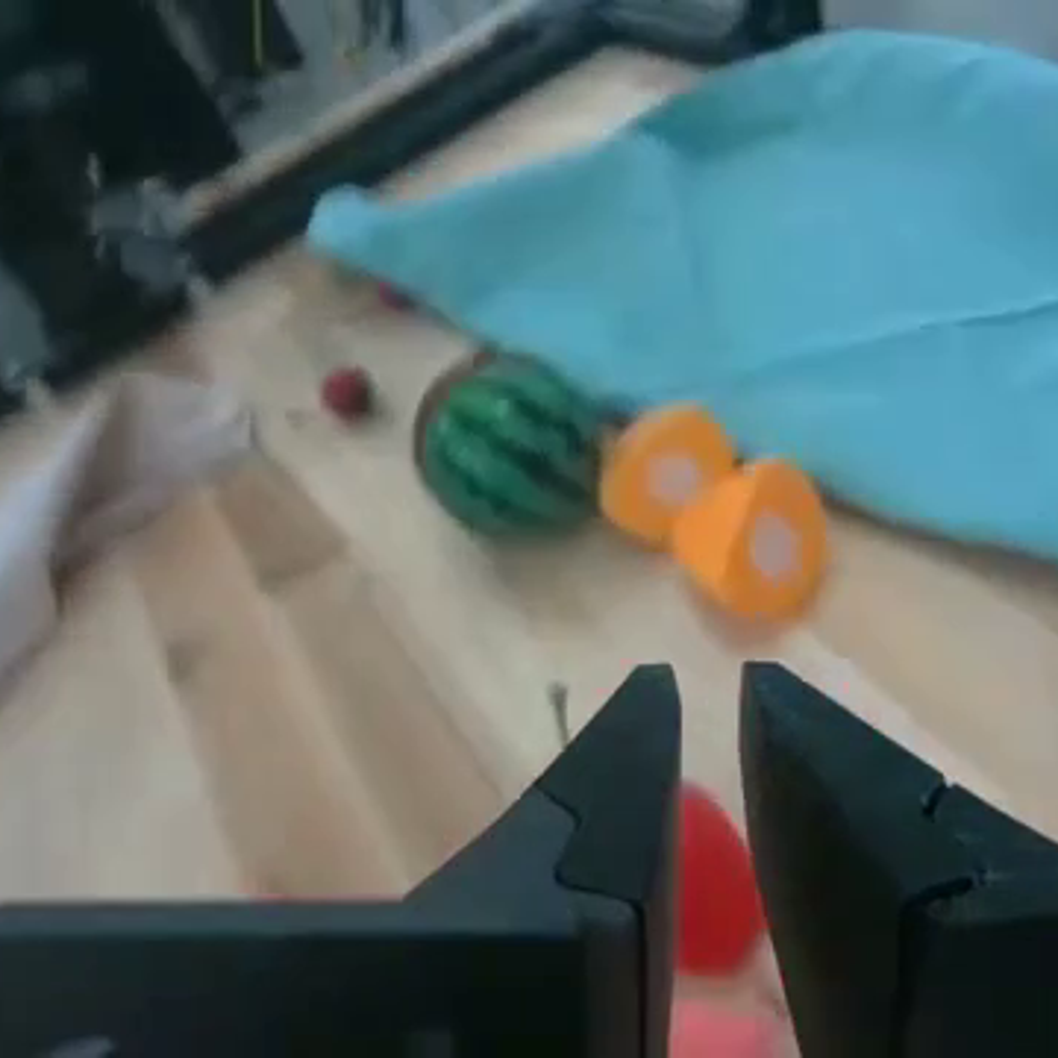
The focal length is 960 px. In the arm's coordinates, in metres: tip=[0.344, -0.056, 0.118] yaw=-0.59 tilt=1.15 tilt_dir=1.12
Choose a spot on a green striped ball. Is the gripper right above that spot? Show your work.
Green striped ball: pixel (512, 442)
Where the gripper would land: (853, 1041)
Offset right in the picture ≈ -0.071 m
Offset up in the picture ≈ 0.163 m
Picture right, in the arm's axes = (cos(yaw), sin(yaw)) = (cos(-0.59), sin(-0.59)) = (0.831, -0.556)
Picture up, in the arm's axes = (-sin(yaw), cos(yaw)) = (0.556, 0.831)
Move = offset right * picture right + offset up * picture up = -0.071 * (0.831, -0.556) + 0.163 * (0.556, 0.831) = (0.032, 0.175) m
Target = tip + move = (0.344, -0.056) + (0.032, 0.175) = (0.376, 0.119) m
Length of the move = sqrt(0.032^2 + 0.175^2) = 0.178 m
Lined up (within 0.02 m)? 0.178 >= 0.02, so no
